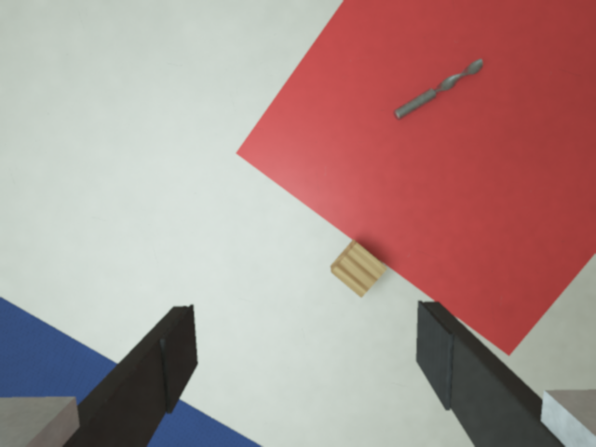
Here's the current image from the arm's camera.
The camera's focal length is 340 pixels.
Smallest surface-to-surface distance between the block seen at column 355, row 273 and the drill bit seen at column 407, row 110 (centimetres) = 12.6 cm
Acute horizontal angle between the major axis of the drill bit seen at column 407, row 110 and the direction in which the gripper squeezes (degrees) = 30 deg
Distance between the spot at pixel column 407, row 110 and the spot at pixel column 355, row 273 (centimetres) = 16.5 cm
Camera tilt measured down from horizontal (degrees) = 85 deg
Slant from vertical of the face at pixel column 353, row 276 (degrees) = 90 deg
